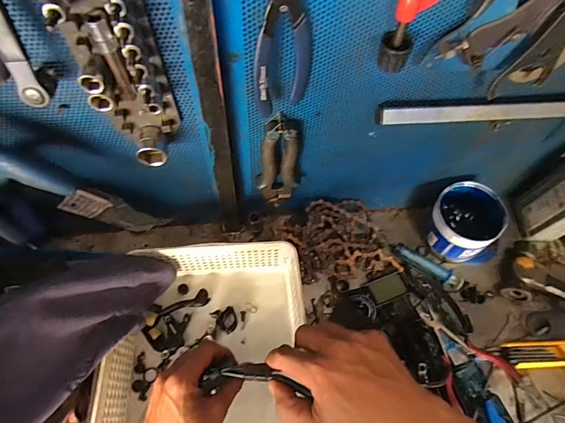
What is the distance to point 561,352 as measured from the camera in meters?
0.531

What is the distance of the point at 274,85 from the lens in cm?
38.9

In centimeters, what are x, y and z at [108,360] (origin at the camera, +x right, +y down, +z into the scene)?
(-21.3, 18.2, 44.8)

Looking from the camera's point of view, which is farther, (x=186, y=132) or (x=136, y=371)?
(x=136, y=371)

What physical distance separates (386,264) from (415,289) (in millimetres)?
58

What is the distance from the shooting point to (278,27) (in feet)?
1.083

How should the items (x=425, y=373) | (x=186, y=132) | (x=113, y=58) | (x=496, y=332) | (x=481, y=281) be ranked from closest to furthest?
(x=113, y=58) → (x=186, y=132) → (x=425, y=373) → (x=496, y=332) → (x=481, y=281)

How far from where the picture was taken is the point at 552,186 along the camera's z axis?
588 millimetres

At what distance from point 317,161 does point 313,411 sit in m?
0.315

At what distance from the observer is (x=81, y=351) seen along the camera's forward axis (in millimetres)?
411

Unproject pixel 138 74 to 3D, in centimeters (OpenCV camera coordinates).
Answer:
(-12.0, -11.5, 30.6)

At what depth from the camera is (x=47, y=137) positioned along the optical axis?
0.405 metres

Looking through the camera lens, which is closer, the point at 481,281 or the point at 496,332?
the point at 496,332

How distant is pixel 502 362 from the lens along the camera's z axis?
1.682ft

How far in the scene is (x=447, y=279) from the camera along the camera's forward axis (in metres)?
0.590

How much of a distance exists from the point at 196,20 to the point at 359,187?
1.255 feet

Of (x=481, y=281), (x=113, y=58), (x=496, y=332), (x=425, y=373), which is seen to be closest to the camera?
(x=113, y=58)

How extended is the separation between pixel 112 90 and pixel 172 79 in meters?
0.057

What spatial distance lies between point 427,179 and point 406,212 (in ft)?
0.239

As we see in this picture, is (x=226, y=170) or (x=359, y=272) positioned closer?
(x=226, y=170)

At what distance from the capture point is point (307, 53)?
349 mm

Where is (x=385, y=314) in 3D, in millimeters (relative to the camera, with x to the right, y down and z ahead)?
(159, 160, 565)

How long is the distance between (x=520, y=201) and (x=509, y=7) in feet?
1.372
